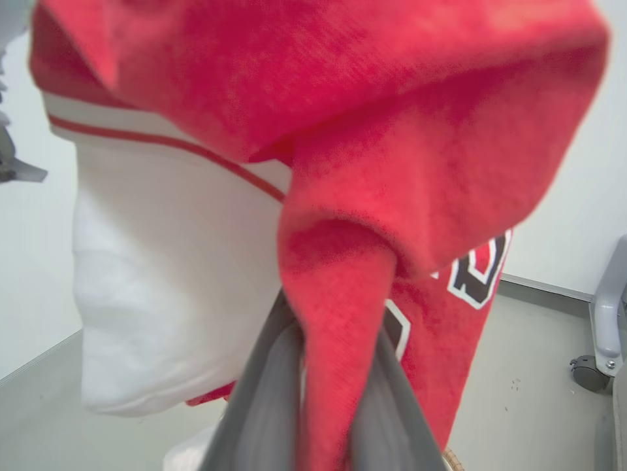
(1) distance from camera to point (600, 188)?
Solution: 58.9 centimetres
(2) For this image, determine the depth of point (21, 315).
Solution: 61.0 centimetres
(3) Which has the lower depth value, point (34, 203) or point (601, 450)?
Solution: point (601, 450)
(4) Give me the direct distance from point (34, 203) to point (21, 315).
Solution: 22.9 centimetres
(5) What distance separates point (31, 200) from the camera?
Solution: 56.9 centimetres
